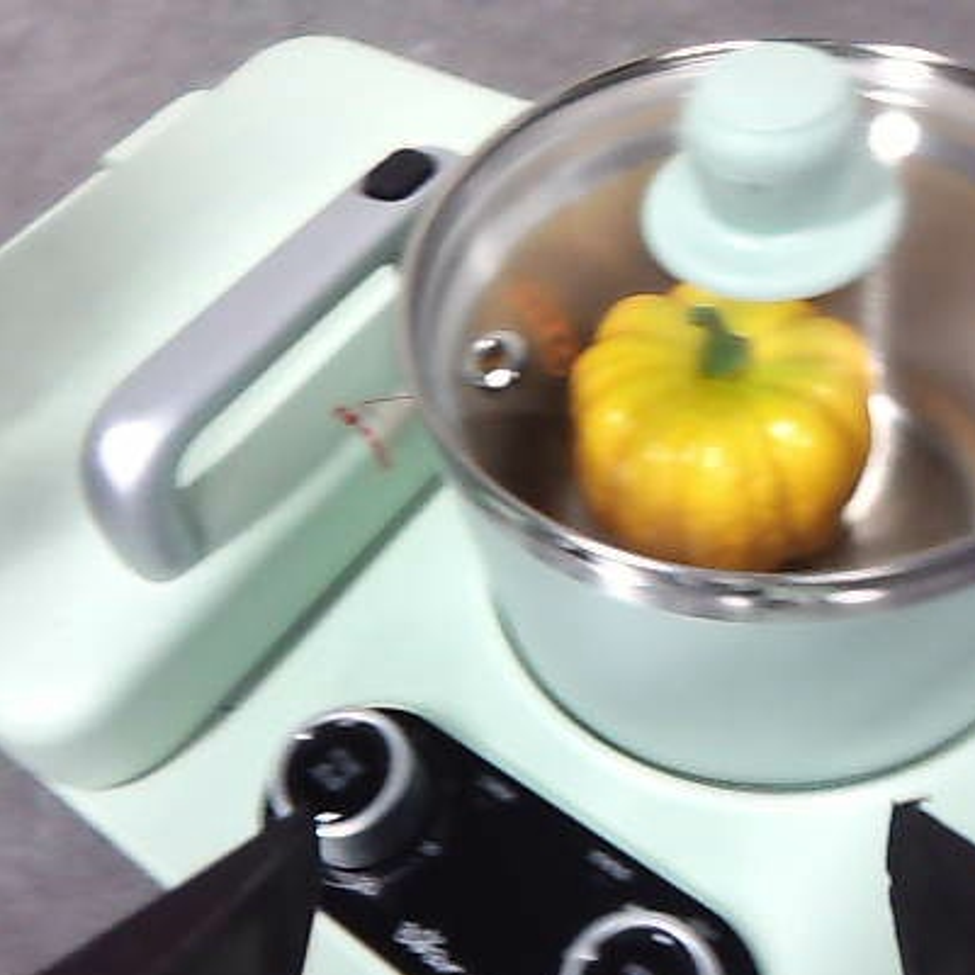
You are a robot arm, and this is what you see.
Prompt: Would the gripper have to move left or right to meet the pumpkin at x=720, y=434?
Response: right

Prompt: From the gripper's perspective, how far above or below its aim is the lid at x=774, y=183 (centimeters)? Round it.
Response: up 7

Prompt: if the hand moves 20 cm straight ahead, does it still fall short of the lid at x=774, y=183
Response: no

Prompt: How much distance separates the camera from the pumpkin at x=720, y=434 (centimeters)? Round it.
Response: 26

Prompt: Relative to my fingertips, how far to the side is the lid at x=774, y=183 (centimeters)? Round it.
Response: right 3

